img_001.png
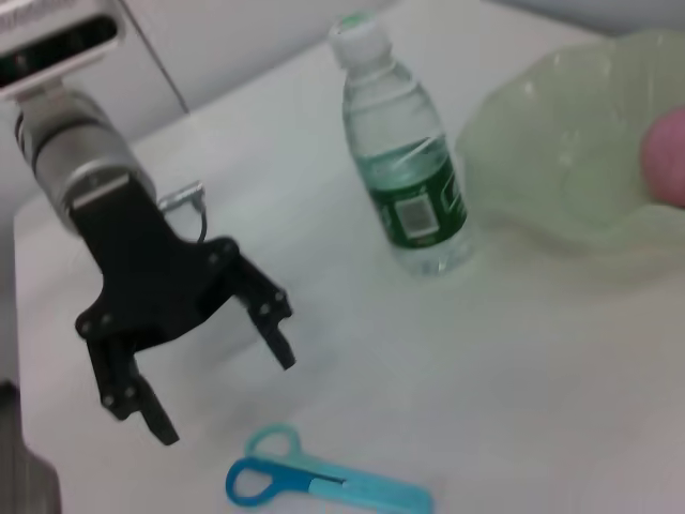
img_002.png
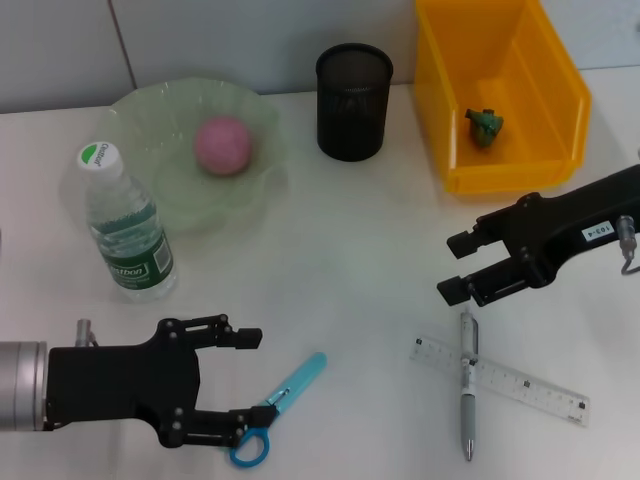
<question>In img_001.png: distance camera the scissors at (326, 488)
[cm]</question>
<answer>35.4</answer>
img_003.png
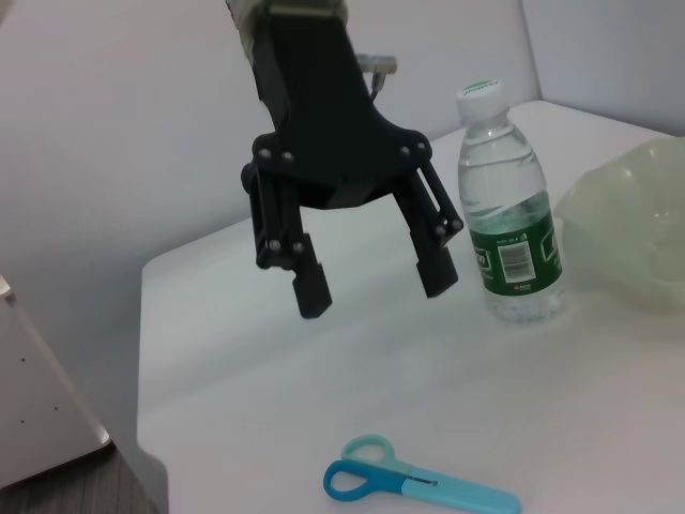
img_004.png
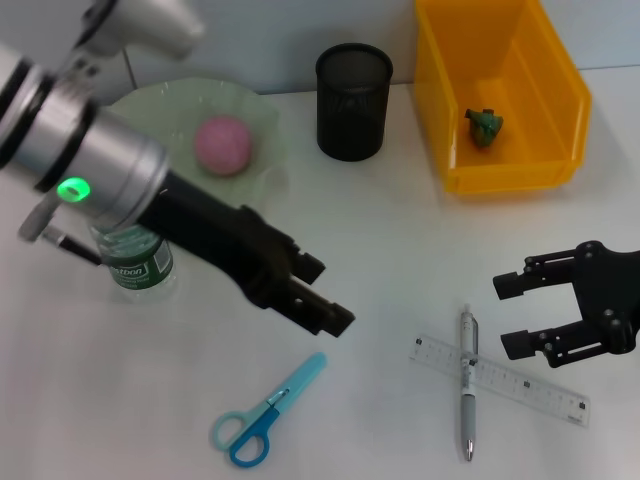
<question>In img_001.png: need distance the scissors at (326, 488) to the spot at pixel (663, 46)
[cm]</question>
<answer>38.2</answer>
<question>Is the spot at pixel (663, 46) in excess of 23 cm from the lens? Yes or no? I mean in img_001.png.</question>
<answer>yes</answer>
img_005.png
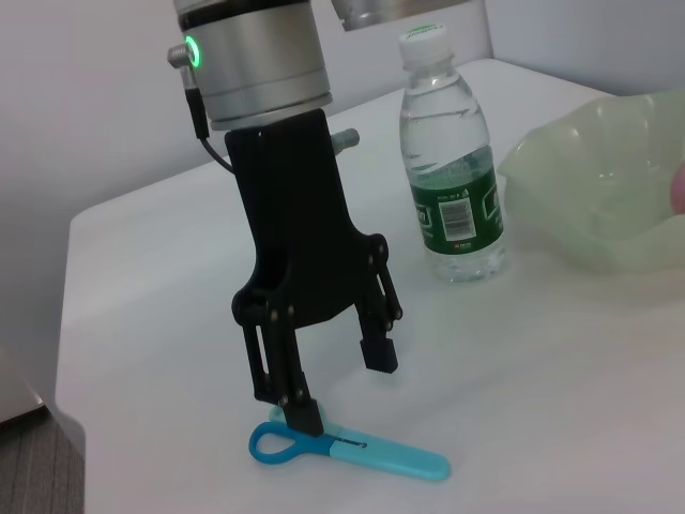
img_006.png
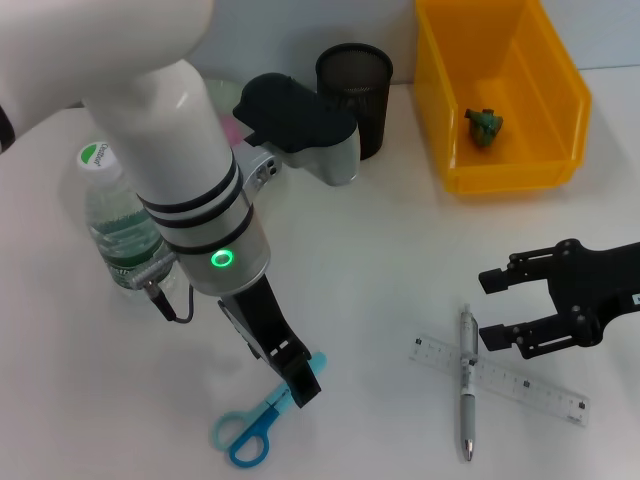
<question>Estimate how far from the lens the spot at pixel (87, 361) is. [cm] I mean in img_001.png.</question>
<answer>51.2</answer>
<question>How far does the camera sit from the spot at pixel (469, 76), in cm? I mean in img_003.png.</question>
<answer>90.0</answer>
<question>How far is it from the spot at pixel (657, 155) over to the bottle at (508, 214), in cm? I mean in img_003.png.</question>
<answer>18.3</answer>
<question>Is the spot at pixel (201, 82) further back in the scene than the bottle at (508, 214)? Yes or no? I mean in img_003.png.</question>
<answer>yes</answer>
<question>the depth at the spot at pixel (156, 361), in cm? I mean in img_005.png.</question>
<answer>49.8</answer>
